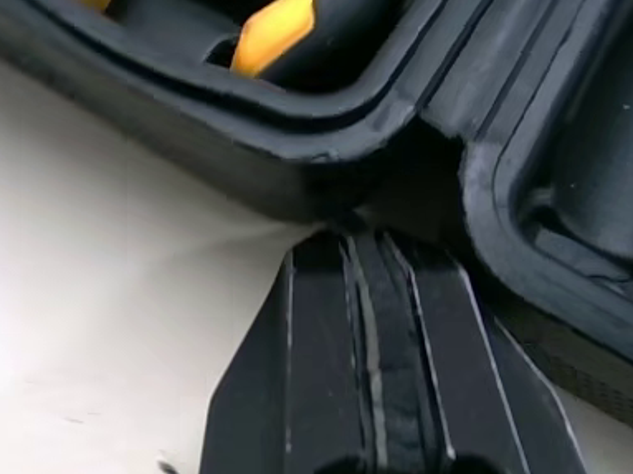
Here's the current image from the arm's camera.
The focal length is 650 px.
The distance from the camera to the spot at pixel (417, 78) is 3.3 inches.
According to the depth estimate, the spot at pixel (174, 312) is 3.9 inches from the camera.
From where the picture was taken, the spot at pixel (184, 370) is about 3.7 inches away.
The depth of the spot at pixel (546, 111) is 3.2 inches.
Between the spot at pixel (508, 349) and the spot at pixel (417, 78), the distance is 1.4 inches.
